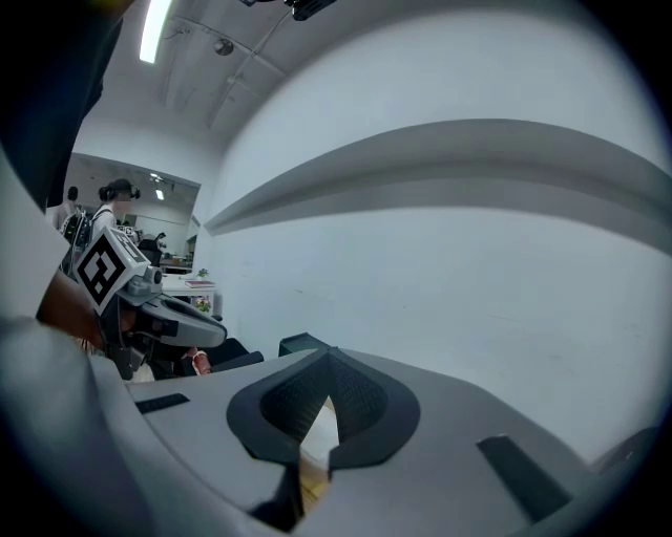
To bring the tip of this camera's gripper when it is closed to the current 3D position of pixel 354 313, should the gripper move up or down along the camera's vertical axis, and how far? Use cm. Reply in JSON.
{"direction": "down", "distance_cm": 9.4}

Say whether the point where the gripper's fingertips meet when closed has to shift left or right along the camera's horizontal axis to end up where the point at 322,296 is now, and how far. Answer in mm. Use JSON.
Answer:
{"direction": "left", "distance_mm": 41}

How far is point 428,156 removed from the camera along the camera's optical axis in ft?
1.23

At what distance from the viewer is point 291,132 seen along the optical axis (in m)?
0.63

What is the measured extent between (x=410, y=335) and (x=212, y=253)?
7.222 feet

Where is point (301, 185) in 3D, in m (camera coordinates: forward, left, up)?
(0.680, 0.155, 0.389)

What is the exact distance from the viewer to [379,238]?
0.49 m

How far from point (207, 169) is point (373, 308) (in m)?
2.75

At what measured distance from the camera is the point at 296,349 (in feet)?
1.68

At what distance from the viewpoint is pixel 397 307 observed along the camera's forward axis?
0.43 m

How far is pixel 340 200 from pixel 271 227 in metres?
0.48

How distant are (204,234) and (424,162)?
2524 mm

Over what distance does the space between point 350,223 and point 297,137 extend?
1.556 ft

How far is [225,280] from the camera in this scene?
1291 millimetres

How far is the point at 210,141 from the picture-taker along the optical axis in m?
1.60

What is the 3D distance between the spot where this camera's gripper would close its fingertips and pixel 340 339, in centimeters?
47.5

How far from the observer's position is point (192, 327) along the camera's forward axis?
129 millimetres

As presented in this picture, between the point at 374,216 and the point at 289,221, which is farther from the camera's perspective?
the point at 289,221

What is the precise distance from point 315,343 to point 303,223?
51.2 centimetres

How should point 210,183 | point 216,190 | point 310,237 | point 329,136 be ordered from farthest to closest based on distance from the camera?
point 210,183, point 216,190, point 310,237, point 329,136

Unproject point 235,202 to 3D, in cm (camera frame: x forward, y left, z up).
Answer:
(97.3, 70.2, 46.8)

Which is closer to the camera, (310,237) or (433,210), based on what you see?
(433,210)

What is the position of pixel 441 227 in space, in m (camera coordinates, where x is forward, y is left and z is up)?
(0.379, -0.287, 0.114)

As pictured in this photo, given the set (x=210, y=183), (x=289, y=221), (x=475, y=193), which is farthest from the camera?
(x=210, y=183)

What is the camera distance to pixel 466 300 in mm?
328

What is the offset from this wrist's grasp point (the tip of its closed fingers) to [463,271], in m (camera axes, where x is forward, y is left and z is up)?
(0.232, -0.329, 0.048)

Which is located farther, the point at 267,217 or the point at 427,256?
the point at 267,217
